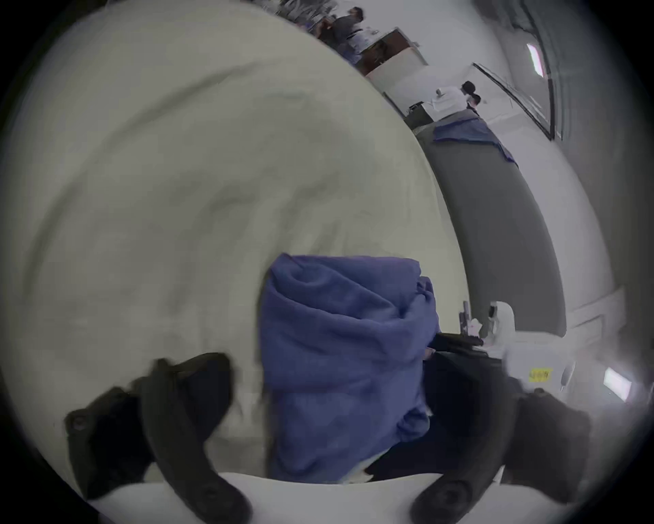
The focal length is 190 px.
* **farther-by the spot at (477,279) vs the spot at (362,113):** 36.1 cm
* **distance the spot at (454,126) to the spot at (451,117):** 13.9 cm
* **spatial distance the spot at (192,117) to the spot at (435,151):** 136.2 cm
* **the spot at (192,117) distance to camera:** 10.2 cm
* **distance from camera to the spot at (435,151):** 100.7 cm
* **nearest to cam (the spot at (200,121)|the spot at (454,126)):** The spot at (200,121)
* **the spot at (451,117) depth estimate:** 91.7 cm
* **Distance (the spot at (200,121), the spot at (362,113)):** 42.6 cm
